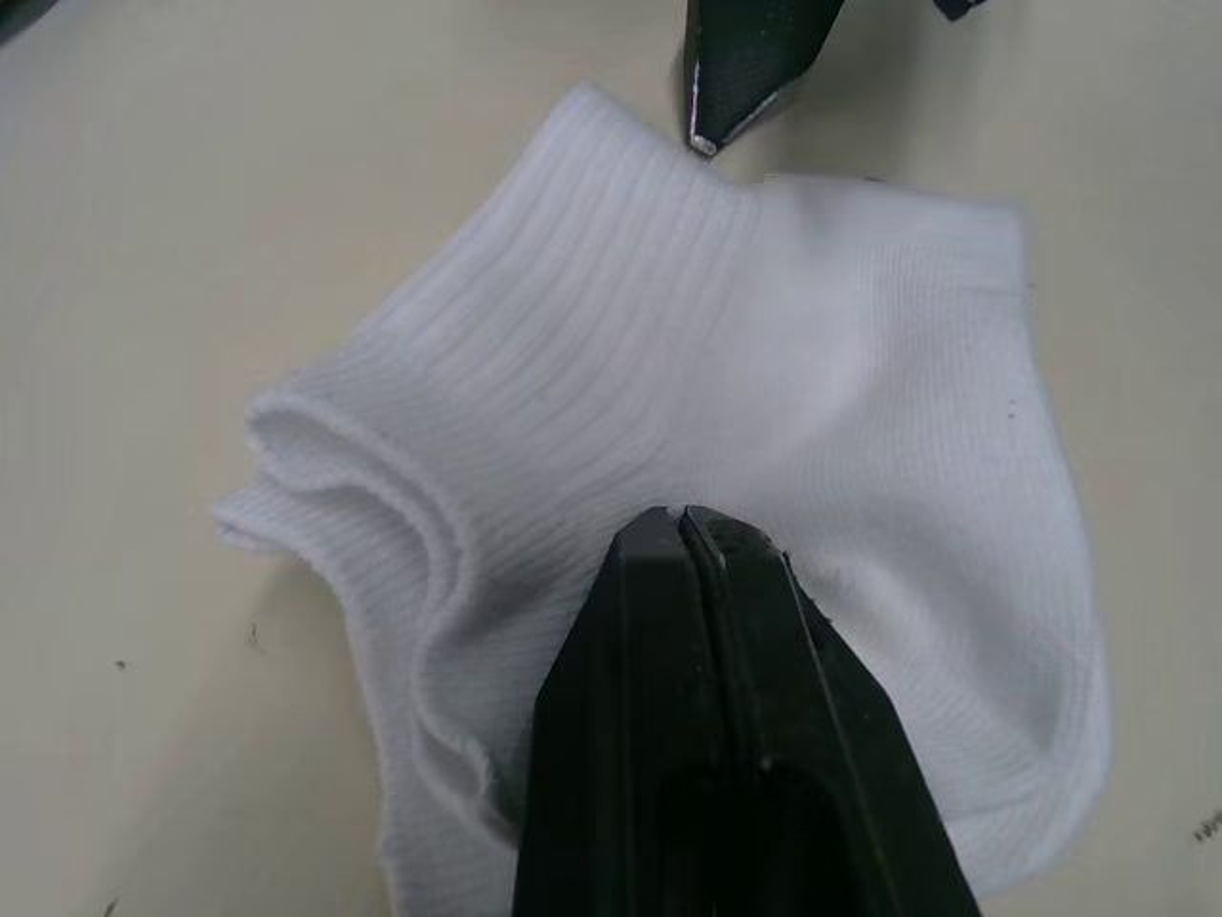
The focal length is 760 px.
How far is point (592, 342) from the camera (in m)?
0.10
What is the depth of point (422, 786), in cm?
7.6
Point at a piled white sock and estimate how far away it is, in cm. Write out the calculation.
Pixel: (795, 354)
Opposite edges: (218, 516), (1067, 478)
Span in the image = √((1067 - 218)² + (516 - 478)²) = 850 px
Actual span ≈ 11.0 cm
Distance = focal length × actual span / span in the image = 760 × 11.0 / 850 = 9.8 cm
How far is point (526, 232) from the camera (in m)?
0.11
